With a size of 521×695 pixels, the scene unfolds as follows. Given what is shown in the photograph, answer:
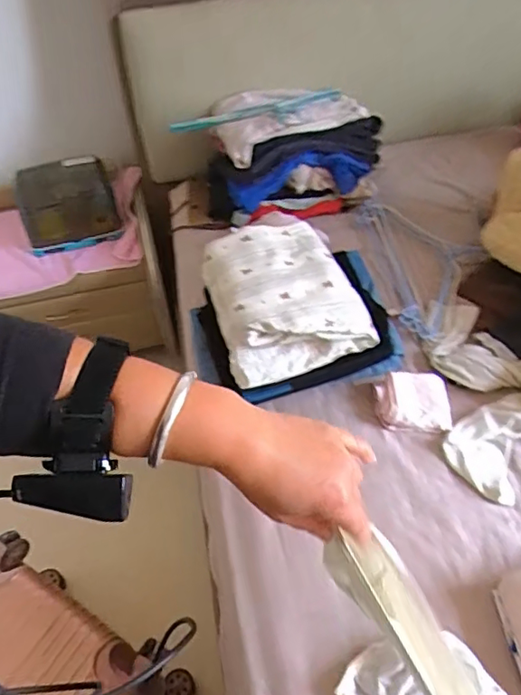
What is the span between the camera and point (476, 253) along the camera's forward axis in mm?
1075

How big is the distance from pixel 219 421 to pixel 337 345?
500mm

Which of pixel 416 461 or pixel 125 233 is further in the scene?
pixel 125 233

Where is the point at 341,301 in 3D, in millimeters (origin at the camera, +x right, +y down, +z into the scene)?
(123, -69, 847)

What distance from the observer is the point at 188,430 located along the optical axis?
0.345 meters

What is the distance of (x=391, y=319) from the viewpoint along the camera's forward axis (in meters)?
0.982

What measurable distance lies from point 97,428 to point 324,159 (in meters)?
0.967

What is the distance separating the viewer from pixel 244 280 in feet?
2.907

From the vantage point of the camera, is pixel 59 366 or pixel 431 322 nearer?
pixel 59 366

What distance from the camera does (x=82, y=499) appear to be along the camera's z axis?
1.166ft

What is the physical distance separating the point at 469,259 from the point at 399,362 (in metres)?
0.297

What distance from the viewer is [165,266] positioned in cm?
146.7

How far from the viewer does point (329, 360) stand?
84.5cm

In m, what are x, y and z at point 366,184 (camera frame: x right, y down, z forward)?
(0.226, -0.347, 1.182)

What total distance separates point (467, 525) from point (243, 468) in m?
0.521

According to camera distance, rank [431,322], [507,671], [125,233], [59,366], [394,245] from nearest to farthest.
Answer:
[59,366], [507,671], [431,322], [394,245], [125,233]

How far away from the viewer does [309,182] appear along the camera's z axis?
118.1 centimetres

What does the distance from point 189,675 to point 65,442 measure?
94.4cm

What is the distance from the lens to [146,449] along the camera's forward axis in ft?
1.158

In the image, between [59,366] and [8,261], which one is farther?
[8,261]

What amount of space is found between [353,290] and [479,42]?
84.3 centimetres

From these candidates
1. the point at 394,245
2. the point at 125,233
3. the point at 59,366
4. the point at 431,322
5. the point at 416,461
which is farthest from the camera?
the point at 125,233

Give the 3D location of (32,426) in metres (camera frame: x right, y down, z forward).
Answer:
(-0.138, 0.048, 0.337)
